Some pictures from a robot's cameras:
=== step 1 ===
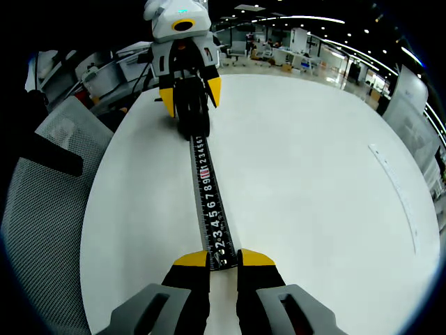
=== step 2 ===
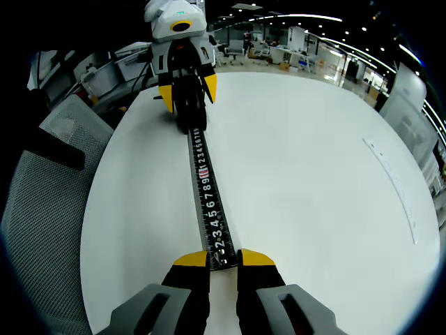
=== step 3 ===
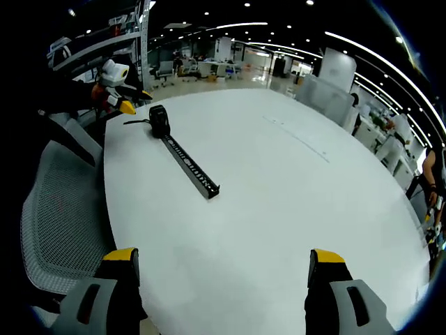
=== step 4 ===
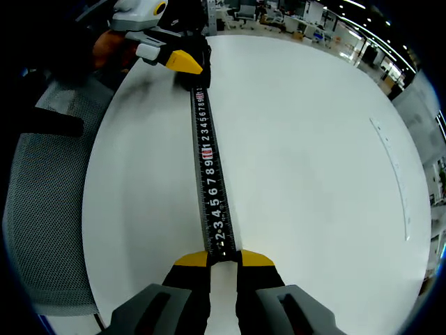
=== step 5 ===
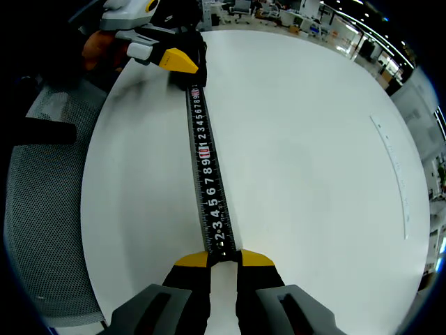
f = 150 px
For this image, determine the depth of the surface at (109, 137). 16.8 cm.
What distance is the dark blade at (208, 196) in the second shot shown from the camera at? 15.1 cm.
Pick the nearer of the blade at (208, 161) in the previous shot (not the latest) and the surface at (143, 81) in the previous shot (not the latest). The blade at (208, 161) in the previous shot (not the latest).
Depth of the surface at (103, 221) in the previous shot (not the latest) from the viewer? 13.3 cm.
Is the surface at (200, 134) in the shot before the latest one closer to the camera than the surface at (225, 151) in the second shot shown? Yes.
